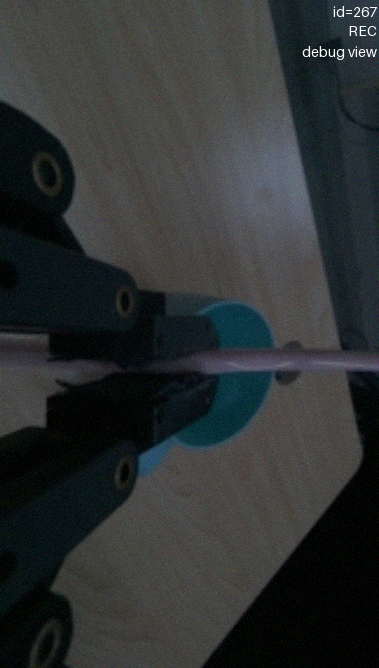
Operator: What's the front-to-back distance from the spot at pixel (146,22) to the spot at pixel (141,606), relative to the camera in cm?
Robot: 11.5
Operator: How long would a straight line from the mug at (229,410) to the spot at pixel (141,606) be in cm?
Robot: 23.9
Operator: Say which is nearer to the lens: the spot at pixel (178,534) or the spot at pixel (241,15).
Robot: spot at pixel (241,15)
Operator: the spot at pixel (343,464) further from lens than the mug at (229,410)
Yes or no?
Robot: Yes
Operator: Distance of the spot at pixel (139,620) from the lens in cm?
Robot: 37.1
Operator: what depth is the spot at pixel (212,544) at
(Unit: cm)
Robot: 41.2
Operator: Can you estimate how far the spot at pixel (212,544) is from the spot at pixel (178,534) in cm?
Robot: 5.7
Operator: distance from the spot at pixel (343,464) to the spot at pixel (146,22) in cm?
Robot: 55.1
